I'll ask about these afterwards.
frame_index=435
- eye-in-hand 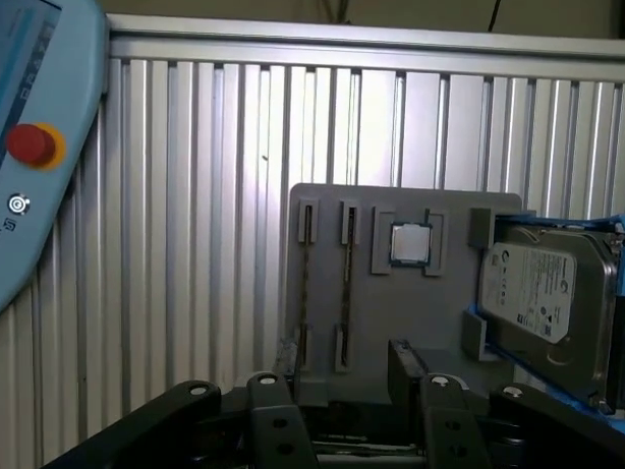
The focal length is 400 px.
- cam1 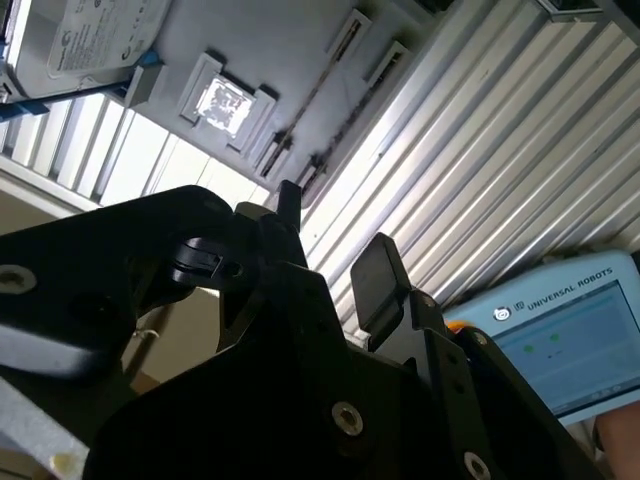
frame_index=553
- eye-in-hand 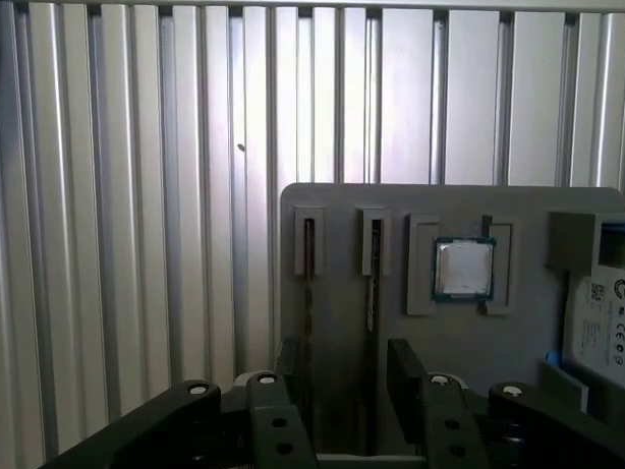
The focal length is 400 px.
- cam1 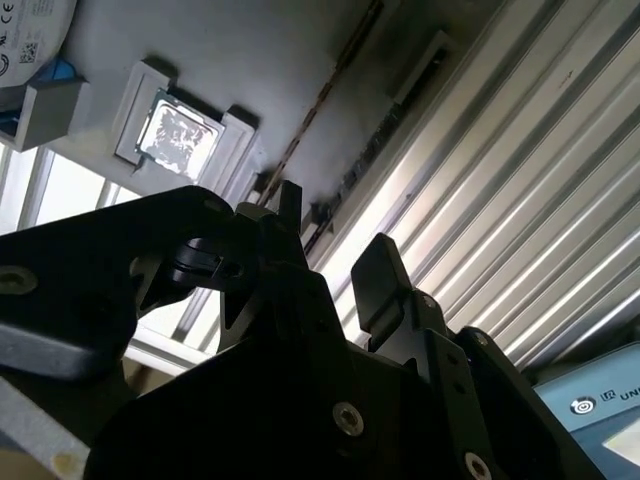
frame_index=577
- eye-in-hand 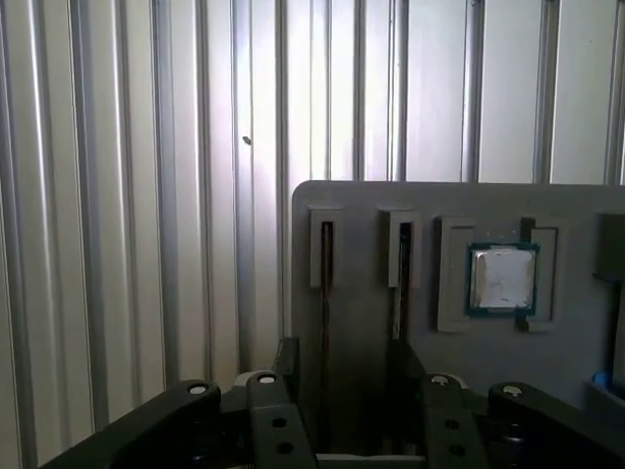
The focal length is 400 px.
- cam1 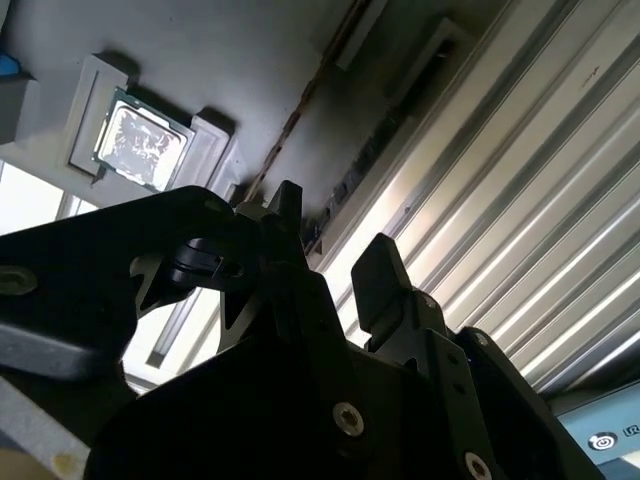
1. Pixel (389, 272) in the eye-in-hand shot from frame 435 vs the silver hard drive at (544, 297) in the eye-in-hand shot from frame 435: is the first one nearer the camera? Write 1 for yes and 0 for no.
0
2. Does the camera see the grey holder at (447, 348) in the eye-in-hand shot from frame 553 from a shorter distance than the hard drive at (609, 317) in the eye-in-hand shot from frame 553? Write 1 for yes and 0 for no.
0
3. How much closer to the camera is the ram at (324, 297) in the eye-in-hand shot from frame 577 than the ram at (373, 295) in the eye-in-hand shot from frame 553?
0.034 metres.
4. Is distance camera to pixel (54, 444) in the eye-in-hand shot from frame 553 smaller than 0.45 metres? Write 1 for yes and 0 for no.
1
